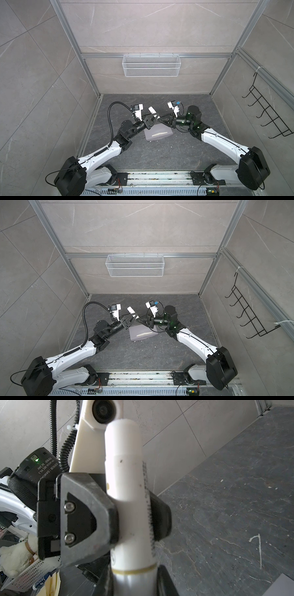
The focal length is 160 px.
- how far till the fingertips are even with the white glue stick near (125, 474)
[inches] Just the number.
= 0.7
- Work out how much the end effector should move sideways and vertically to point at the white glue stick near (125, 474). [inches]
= left 0.2, up 2.0
